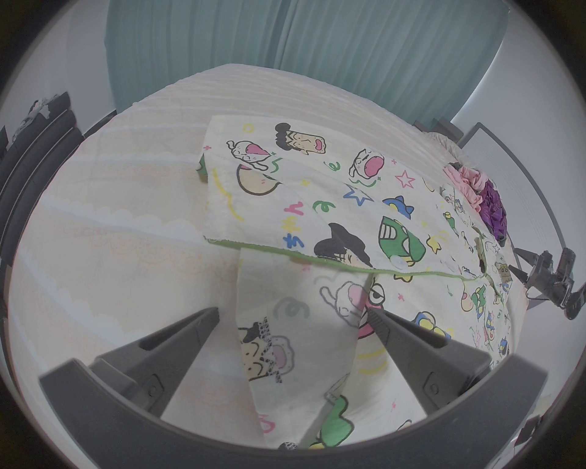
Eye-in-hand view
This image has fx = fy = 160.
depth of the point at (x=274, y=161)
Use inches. I'd say 5.5 inches.
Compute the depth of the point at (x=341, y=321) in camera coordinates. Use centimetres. That's 9.2 centimetres.
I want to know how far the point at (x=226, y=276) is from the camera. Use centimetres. The camera is 9.1 centimetres from the point at (x=226, y=276).
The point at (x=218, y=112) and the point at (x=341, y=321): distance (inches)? About 12.2 inches.
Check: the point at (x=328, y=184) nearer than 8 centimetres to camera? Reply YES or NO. NO
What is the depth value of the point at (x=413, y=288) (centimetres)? It's 10.5 centimetres away.
